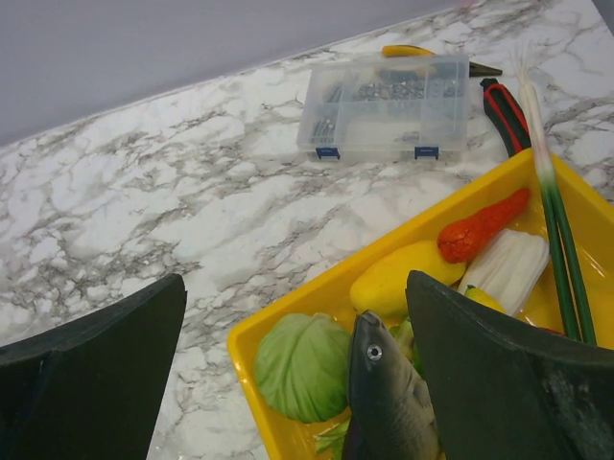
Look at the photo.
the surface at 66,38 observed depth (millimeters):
552
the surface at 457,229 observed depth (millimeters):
338
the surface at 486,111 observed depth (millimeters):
460
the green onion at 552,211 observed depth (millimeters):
345
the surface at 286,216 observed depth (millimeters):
489
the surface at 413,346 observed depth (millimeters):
342
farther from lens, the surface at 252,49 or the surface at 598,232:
surface at 252,49
